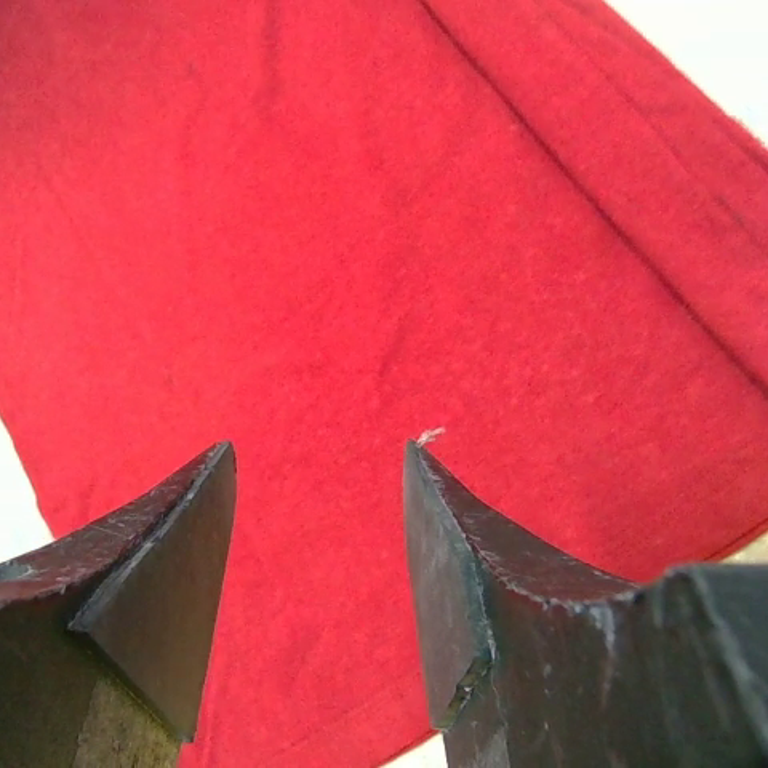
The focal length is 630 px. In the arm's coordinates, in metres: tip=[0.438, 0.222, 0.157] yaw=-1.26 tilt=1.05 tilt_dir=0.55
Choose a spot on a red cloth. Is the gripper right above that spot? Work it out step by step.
Red cloth: at (314, 232)
Going straight down, the gripper lands at: (453, 460)
Error right in the picture ≈ -0.067 m
Error up in the picture ≈ 0.113 m
Picture right, in the arm's axes = (cos(yaw), sin(yaw)) = (cos(-1.26), sin(-1.26)) = (0.306, -0.952)
Picture up, in the arm's axes = (-sin(yaw), cos(yaw)) = (0.952, 0.306)
Move = error right × picture right + error up × picture up = -0.067 × (0.306, -0.952) + 0.113 × (0.952, 0.306) = (0.087, 0.098) m
Goal = tip + move = (0.438, 0.222) + (0.087, 0.098) = (0.525, 0.320) m
Distance to move = √(0.087² + 0.098²) = 0.131 m
Lined up (within 0.02 m)? 0.131 ≥ 0.02, so no
